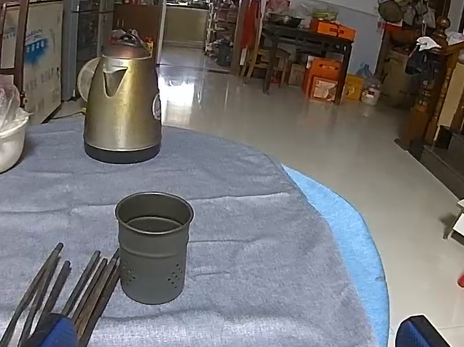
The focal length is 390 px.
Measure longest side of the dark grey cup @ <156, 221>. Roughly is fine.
12 cm.
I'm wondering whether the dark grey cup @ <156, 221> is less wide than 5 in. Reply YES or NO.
YES.
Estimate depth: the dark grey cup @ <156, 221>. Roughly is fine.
42 cm.
